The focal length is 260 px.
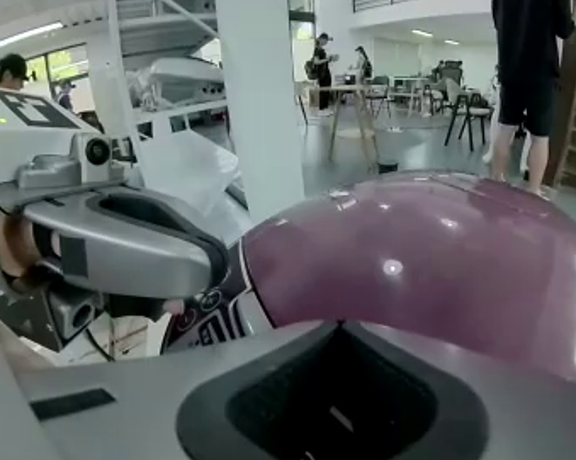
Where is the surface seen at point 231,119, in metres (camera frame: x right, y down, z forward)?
(-0.286, -0.522, 1.178)

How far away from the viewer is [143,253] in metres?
0.11

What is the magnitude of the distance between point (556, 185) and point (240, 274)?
2.56m

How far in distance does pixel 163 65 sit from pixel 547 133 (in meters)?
2.15

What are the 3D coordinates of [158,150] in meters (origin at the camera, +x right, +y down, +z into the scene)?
(-1.164, -0.669, 2.160)

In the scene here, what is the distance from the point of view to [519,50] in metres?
0.83

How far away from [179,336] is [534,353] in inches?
8.15

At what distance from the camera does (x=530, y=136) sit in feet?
3.48

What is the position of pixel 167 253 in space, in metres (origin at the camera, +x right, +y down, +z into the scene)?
(-0.052, 0.011, 0.110)

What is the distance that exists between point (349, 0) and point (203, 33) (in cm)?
674.8

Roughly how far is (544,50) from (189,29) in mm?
1951

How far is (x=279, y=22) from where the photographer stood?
2.921 ft

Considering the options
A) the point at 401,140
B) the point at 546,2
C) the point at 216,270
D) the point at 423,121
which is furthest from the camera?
the point at 423,121

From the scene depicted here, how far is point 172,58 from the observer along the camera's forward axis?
103.8 cm

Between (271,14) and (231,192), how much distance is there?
1.58 meters

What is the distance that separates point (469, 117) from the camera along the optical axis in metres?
2.12

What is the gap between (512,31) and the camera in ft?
2.67

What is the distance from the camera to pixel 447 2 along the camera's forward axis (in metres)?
3.61

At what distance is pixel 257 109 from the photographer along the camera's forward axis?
107.7 centimetres

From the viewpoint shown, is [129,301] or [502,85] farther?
[502,85]

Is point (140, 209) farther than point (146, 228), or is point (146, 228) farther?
point (140, 209)

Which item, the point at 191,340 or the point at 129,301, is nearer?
the point at 129,301

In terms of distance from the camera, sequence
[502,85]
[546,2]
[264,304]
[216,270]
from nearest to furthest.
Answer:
[216,270]
[264,304]
[546,2]
[502,85]
